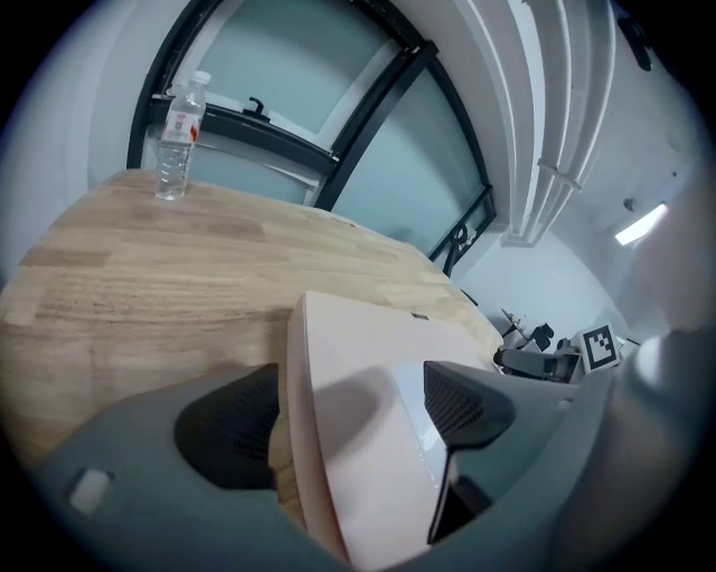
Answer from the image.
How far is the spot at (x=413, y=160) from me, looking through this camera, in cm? Estimated at 98.5 centimeters.
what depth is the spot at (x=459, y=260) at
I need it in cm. The spot at (x=459, y=260) sits about 264.9 centimeters away.
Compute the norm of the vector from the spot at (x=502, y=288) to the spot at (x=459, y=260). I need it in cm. It comes to 129.2 centimeters.
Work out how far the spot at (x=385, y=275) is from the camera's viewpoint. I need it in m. About 0.432 meters.
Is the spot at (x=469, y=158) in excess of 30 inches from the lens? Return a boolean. true
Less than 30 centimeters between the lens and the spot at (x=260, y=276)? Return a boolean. true
